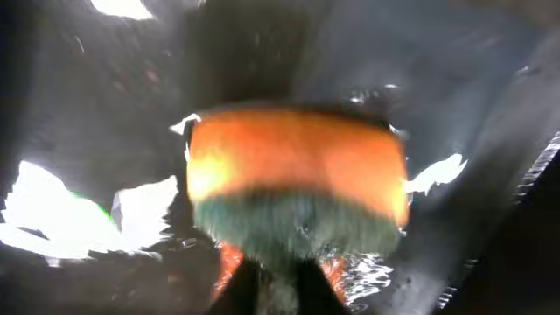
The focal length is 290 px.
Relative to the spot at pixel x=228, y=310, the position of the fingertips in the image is higher.
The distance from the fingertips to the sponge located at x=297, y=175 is 3.4 cm.
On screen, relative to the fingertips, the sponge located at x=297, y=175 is higher.
